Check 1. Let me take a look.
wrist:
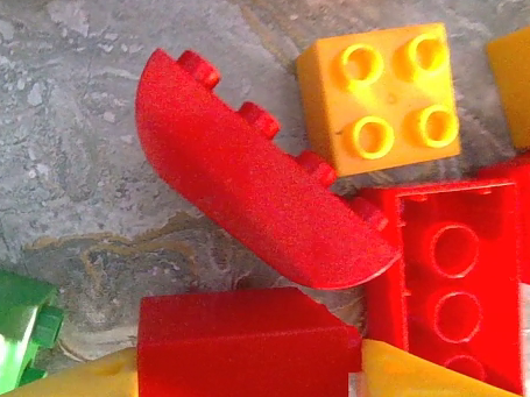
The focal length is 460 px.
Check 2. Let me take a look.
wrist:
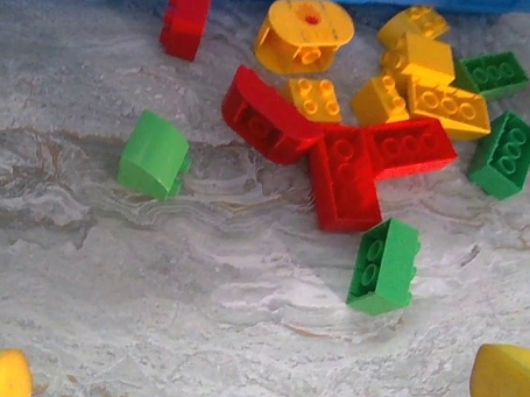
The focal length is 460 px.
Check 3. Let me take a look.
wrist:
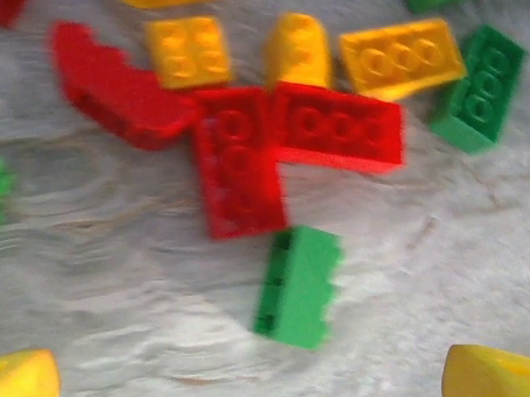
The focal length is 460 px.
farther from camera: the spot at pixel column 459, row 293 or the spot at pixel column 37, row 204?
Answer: spot at pixel column 459, row 293
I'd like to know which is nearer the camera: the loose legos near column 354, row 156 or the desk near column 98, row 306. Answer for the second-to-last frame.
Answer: desk
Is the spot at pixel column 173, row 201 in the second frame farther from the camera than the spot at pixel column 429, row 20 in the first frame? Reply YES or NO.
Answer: YES
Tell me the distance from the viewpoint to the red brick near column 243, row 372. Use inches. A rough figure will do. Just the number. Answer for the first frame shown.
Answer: 3
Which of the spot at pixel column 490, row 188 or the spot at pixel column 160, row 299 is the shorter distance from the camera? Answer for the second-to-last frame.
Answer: spot at pixel column 160, row 299
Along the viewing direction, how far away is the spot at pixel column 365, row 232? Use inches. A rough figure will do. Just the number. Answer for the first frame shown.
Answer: 4
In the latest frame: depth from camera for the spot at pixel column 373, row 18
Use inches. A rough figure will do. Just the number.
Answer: 10
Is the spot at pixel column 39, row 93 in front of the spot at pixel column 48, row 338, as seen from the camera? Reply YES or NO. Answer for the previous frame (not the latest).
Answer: NO
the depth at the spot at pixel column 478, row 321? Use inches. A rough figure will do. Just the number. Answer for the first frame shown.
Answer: 4
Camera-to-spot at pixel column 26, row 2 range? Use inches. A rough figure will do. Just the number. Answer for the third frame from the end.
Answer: 4
